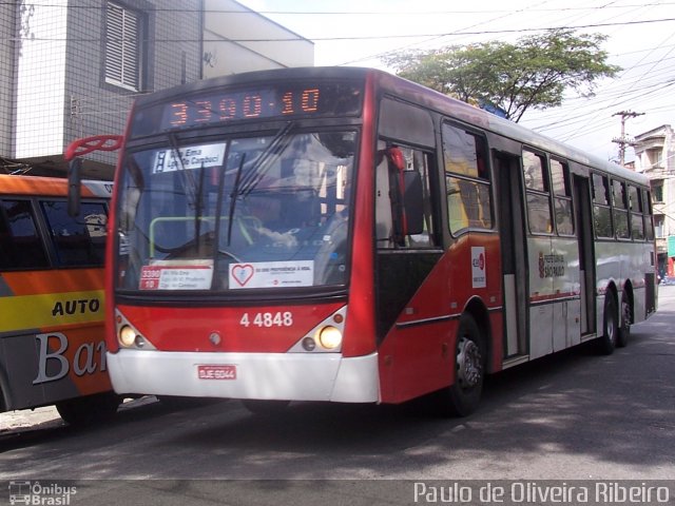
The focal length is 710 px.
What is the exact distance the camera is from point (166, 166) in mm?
5969

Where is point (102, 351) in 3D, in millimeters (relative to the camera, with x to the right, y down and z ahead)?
(-2366, 994, 7141)

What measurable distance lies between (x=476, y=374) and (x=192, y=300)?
9.92 feet

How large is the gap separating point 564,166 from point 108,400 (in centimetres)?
668

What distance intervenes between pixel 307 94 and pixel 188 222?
141 cm

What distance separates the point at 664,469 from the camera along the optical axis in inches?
207

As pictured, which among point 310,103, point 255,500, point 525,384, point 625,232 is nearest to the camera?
point 255,500

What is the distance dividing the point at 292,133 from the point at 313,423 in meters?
2.92

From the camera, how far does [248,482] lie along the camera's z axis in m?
4.99

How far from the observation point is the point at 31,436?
7.48 m

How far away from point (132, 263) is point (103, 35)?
888 centimetres

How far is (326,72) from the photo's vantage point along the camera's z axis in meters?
5.66

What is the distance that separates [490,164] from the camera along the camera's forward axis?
301 inches

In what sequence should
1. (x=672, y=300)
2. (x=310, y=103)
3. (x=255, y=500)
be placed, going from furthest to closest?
(x=672, y=300) > (x=310, y=103) > (x=255, y=500)

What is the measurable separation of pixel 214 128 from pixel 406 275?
78.2 inches

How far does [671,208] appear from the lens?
56.6 meters

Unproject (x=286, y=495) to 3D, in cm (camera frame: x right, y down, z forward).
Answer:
(-34, 160, 467)

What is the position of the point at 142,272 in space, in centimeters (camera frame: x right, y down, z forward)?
(-163, 16, 591)

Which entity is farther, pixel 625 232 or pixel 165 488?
pixel 625 232

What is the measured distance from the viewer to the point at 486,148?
7590 millimetres

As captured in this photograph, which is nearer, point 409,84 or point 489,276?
point 409,84

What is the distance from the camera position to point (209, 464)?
18.1 ft

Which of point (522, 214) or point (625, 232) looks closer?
point (522, 214)
